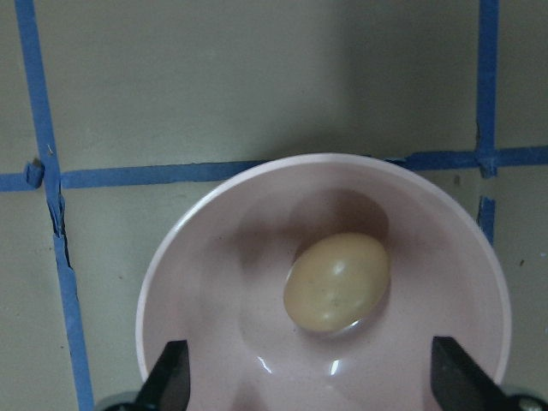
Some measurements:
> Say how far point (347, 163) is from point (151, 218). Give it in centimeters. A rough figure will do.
~11 centimeters
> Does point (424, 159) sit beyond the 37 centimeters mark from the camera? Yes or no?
no
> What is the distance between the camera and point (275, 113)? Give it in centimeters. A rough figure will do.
Estimated at 19 centimeters.
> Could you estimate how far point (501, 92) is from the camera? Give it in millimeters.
Around 191 millimeters.
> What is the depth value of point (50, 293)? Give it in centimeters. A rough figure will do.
I'd estimate 22 centimeters.
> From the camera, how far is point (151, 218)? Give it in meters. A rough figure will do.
I'd estimate 0.21 meters.
